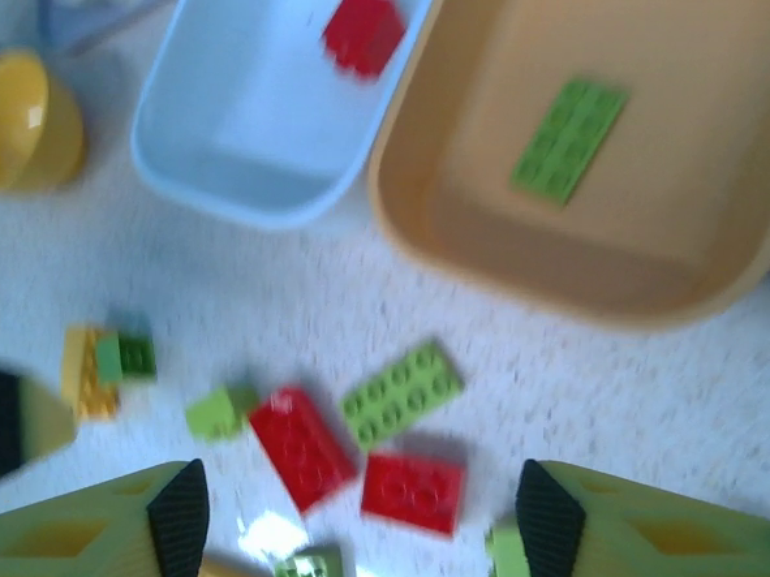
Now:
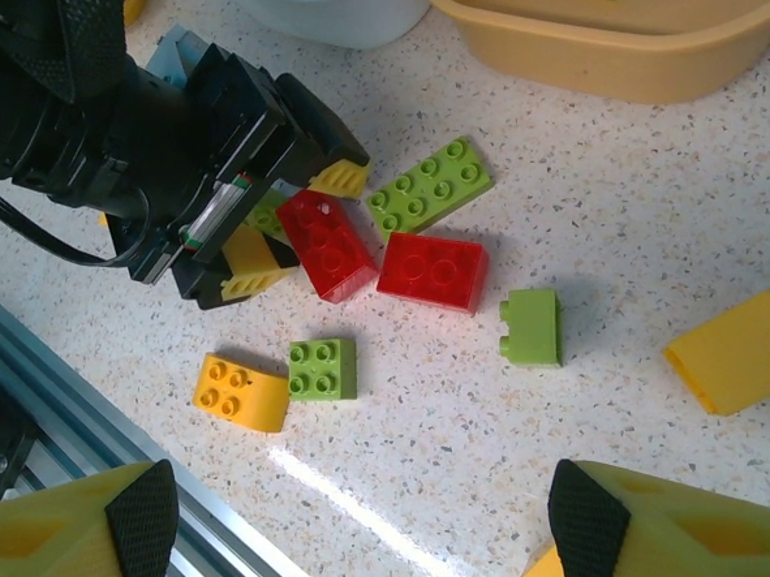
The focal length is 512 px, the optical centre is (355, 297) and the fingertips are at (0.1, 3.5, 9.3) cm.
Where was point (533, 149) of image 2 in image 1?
[499, 354]
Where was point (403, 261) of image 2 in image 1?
[383, 482]
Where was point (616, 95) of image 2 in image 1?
[574, 304]
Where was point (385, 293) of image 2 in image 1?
[367, 513]
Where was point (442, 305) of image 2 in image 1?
[426, 528]
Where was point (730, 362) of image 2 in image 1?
out of view
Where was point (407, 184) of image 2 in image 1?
[378, 392]
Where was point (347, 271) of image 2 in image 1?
[326, 488]
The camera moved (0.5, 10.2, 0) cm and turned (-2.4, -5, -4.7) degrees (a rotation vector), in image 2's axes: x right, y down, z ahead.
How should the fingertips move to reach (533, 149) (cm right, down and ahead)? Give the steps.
In image 1: (499, 354)
Lens distortion: small
Corrected for the turn = (499, 354) rotated by (2.4, 5, 4.7) degrees = (543, 347)
Disparity in y = 347 - 149 = 198 px
Pixels from centre = 347 - 297 = 50 px
Depth = (focal length × move down - pixels from centre × move ahead) / disparity = (512 × 10.2 - 50 × 0) / 198 = (5222.4 - 0) / 198 = 5222.4 / 198 = 26.4 cm
Right of the camera = (x - centre x) × depth / focal length = (533 - 355) × 26.4 / 512 = 9.2 cm
Down from the camera = (y - centre y) × depth / focal length = (149 - 297) × 26.4 / 512 = -7.6 cm
From the fingertips = (right, down, depth) - fingertips = (9.2, -7.6, 26.4) - (0.1, 3.5, 9.3) = (9.1, -11.1, 17.1) cm
Between the fingers? no
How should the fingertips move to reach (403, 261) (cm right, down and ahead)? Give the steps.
In image 1: (383, 482)
Lens distortion: small
Corrected for the turn = (383, 482) rotated by (2.4, 5, 4.7) degrees = (413, 463)
Disparity in y = 463 - 261 = 202 px
Pixels from centre = 463 - 297 = 166 px
Depth = (focal length × move down - pixels from centre × move ahead) / disparity = (512 × 10.2 - 166 × 0) / 202 = (5222.4 - 0) / 202 = 5222.4 / 202 = 25.9 cm
Right of the camera = (x - centre x) × depth / focal length = (403 - 355) × 25.9 / 512 = 2.4 cm
Down from the camera = (y - centre y) × depth / focal length = (261 - 297) × 25.9 / 512 = -1.8 cm
From the fingertips = (right, down, depth) - fingertips = (2.4, -1.8, 25.9) - (0.1, 3.5, 9.3) = (2.3, -5.3, 16.6) cm
Between the fingers? no
